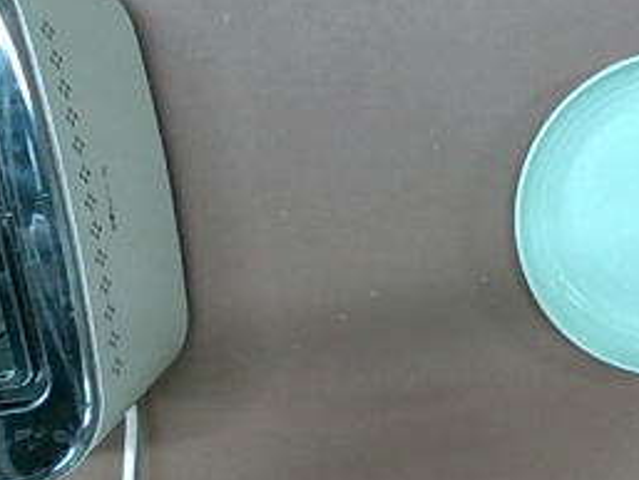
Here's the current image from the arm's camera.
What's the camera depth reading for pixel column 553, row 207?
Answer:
57.4 centimeters.
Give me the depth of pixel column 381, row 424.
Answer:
62.0 centimeters.
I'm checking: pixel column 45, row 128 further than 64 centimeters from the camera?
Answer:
Nope.
